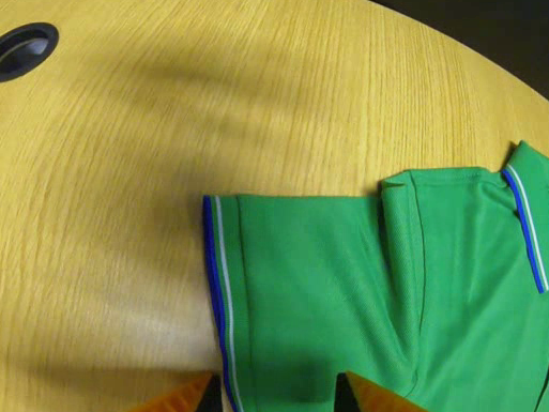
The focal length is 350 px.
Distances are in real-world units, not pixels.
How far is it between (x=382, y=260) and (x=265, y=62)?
13.7 cm

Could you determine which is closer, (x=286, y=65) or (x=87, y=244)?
(x=87, y=244)

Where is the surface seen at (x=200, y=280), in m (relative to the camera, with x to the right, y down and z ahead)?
(-0.031, 0.035, 0.138)

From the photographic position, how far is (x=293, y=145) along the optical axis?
0.17 meters

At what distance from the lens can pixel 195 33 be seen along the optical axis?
0.571 ft

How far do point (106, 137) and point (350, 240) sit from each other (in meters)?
0.13

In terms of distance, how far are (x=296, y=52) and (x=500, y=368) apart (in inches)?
10.04

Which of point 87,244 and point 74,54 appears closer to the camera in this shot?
point 87,244

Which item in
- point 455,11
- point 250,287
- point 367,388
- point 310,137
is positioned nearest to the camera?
point 367,388

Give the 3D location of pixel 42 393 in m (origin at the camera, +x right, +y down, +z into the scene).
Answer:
(-0.104, 0.088, 0.102)

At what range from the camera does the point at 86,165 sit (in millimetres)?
138

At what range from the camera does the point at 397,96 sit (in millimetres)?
196

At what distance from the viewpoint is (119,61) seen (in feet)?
0.52

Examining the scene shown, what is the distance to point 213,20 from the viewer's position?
0.18m

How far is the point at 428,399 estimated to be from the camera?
142mm

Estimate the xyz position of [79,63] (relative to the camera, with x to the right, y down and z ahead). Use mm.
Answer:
(-107, -92, 151)

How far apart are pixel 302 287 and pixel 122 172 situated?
99 millimetres

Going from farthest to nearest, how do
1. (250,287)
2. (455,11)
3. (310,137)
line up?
(455,11)
(310,137)
(250,287)

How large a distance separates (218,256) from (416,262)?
0.10 metres

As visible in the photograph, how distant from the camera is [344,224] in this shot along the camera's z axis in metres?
0.16

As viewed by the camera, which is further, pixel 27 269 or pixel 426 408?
pixel 426 408

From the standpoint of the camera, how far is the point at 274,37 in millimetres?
186

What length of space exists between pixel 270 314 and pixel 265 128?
0.325 feet
